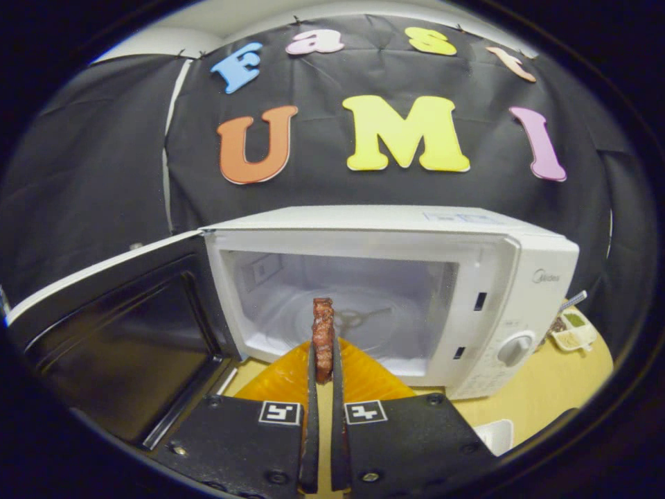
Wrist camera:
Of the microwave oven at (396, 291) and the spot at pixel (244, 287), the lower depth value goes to the spot at pixel (244, 287).
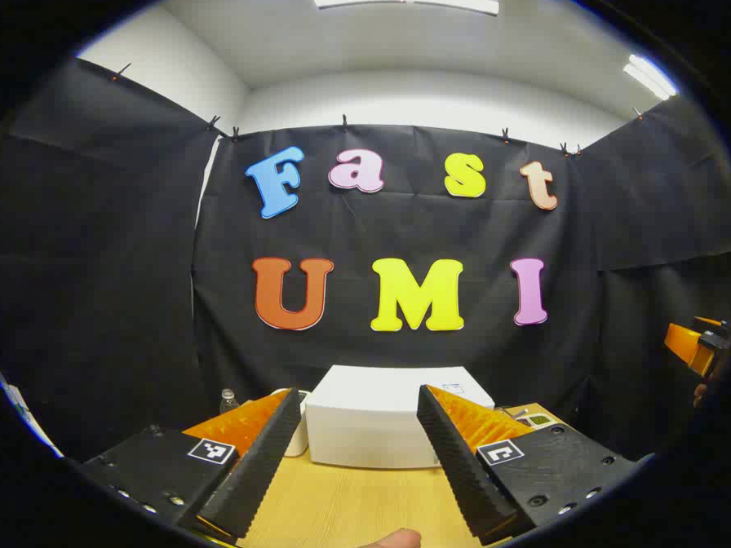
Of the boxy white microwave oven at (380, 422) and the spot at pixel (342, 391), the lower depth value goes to the boxy white microwave oven at (380, 422).
